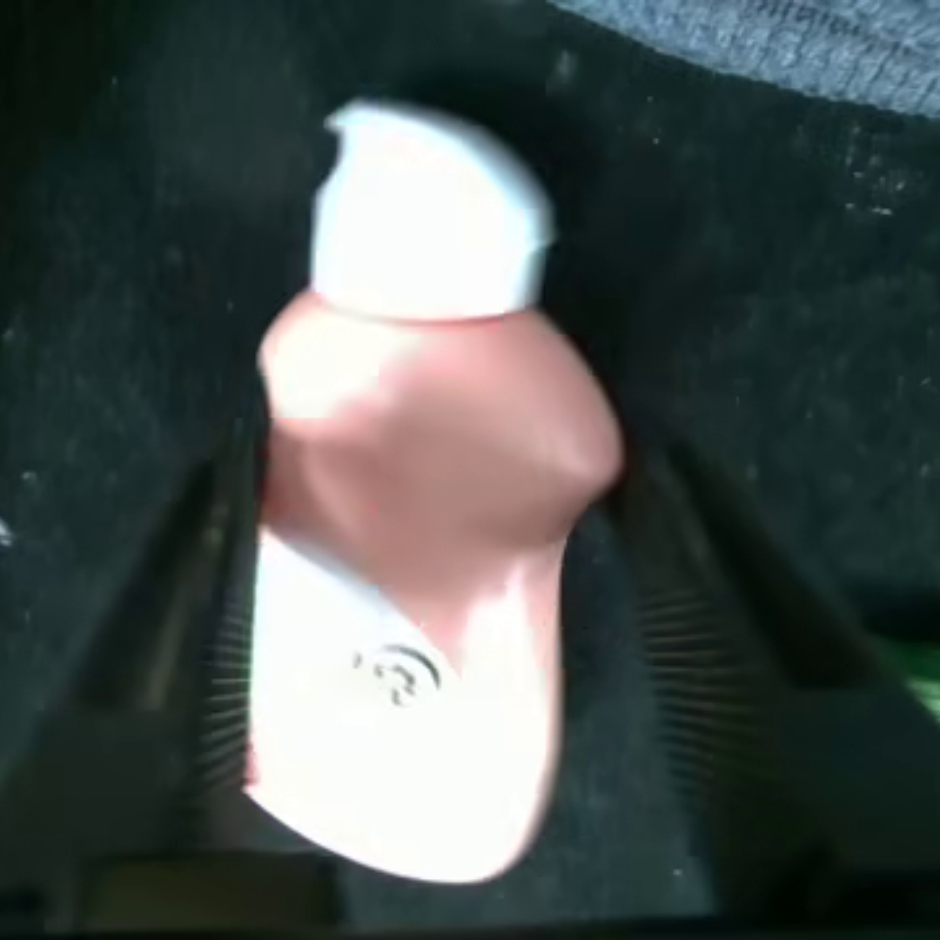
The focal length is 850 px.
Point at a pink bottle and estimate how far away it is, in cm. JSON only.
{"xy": [445, 445], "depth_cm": 10.4}
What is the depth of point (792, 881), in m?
0.067
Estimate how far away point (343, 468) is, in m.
0.107
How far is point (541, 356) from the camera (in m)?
0.105
